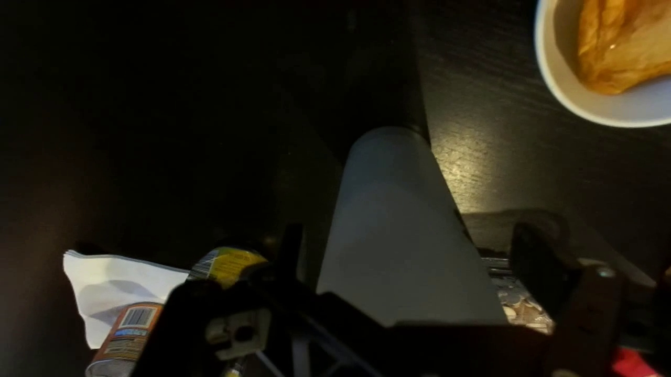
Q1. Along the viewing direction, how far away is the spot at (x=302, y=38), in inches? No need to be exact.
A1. That's 9 inches.

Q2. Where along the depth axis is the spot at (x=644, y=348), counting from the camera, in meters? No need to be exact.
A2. Around 0.11 meters.

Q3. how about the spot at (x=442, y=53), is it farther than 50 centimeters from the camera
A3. No.

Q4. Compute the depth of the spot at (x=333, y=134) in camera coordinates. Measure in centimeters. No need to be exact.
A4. It's roughly 26 centimeters from the lens.

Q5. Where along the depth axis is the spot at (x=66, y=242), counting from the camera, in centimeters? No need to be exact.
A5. It's about 35 centimeters away.

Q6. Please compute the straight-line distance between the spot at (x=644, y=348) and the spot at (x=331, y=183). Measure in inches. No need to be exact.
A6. About 8 inches apart.

